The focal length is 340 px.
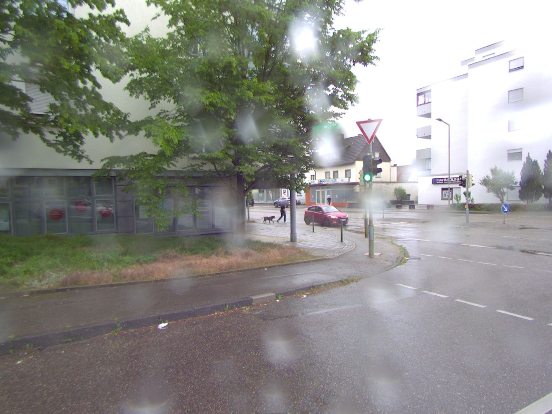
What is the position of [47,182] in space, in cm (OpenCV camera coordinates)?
(-694, -71, 1037)

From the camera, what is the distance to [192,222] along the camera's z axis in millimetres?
12683

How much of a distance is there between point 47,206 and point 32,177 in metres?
0.91

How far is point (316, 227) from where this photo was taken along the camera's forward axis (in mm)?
21072

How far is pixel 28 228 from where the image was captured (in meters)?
10.1

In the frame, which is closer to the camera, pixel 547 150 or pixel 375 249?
pixel 375 249

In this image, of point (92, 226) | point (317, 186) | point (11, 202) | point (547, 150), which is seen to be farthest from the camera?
point (317, 186)

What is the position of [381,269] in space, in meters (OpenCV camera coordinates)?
(2.72, 1.55, 8.74)

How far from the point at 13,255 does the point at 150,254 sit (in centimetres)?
249

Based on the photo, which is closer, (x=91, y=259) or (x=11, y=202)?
(x=91, y=259)

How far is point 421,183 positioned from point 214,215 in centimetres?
3440

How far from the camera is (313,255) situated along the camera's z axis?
31.7 ft

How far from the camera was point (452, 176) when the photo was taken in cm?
3777

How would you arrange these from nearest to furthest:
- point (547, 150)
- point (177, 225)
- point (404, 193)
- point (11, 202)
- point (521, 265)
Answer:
1. point (521, 265)
2. point (11, 202)
3. point (177, 225)
4. point (547, 150)
5. point (404, 193)

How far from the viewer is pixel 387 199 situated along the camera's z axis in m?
50.1

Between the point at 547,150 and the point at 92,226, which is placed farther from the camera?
the point at 547,150

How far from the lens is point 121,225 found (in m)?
11.2

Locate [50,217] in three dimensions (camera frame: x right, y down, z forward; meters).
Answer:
(-6.91, 0.30, 10.42)

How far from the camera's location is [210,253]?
8.17m

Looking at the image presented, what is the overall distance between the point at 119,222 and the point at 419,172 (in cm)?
4145

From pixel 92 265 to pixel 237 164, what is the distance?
4483mm

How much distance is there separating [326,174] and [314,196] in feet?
13.7

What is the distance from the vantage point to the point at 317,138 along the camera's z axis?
9.73 metres
